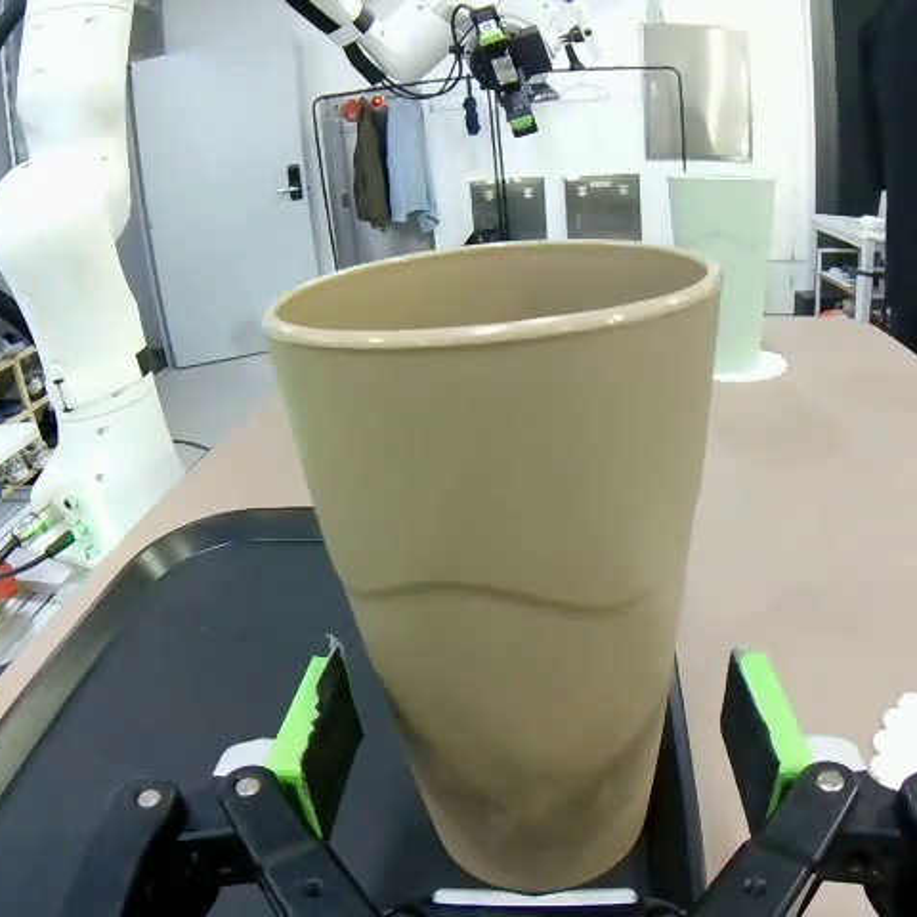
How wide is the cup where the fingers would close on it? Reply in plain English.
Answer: Width-wise, the cup comes in at 6.8 cm.
